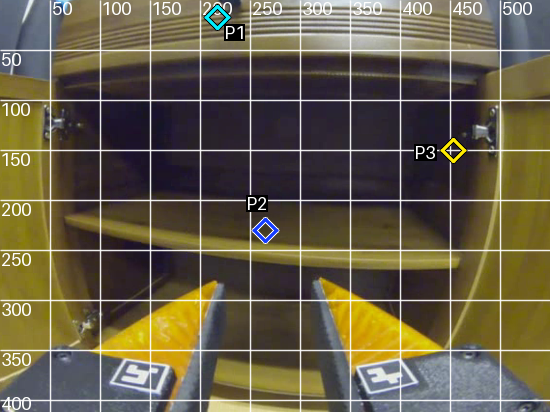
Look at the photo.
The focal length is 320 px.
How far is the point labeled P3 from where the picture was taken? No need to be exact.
The image puts the point labeled P3 at a depth of 14 in.
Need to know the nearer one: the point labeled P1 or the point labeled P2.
The nearer to the camera, of the point labeled P1 and the point labeled P2, is the point labeled P1.
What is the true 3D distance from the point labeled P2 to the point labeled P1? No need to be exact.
The point labeled P1 lies at a distance from the point labeled P2 of about 12 in.
